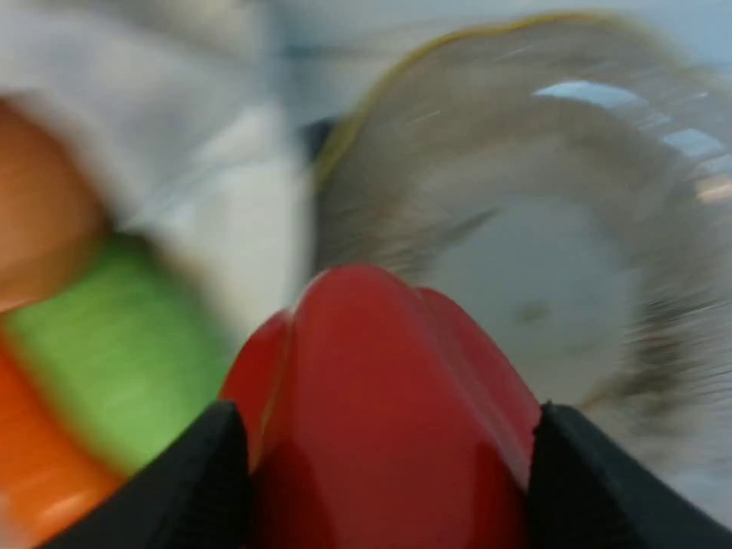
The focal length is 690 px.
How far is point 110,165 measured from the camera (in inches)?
7.78

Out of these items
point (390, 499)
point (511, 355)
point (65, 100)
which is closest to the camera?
point (390, 499)

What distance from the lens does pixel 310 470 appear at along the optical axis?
11.6 cm

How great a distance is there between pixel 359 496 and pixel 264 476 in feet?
0.059

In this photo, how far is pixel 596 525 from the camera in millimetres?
86

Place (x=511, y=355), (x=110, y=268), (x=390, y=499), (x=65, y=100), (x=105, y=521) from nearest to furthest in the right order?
(x=105, y=521), (x=390, y=499), (x=65, y=100), (x=110, y=268), (x=511, y=355)

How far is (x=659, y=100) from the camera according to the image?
0.329 m

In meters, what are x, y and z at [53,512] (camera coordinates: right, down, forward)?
(-0.093, 0.071, 0.206)

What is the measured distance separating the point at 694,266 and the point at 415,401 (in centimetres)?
26.1

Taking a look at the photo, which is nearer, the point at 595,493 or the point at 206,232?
the point at 595,493

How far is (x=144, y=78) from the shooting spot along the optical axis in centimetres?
19.7

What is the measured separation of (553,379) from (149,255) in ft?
0.627

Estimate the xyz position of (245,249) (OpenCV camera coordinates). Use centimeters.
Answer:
(-4.1, -0.8, 23.3)

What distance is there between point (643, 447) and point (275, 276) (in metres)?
0.205

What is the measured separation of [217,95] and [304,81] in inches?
3.38

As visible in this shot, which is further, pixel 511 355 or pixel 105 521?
pixel 511 355

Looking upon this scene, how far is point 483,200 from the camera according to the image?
0.329 m

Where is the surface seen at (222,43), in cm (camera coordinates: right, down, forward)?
(-5.2, -8.3, 25.1)

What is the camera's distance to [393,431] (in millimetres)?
120

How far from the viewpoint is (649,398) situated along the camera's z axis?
32.8 cm

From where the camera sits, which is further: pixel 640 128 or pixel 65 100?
pixel 640 128

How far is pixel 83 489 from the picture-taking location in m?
0.206

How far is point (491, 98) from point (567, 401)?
145mm
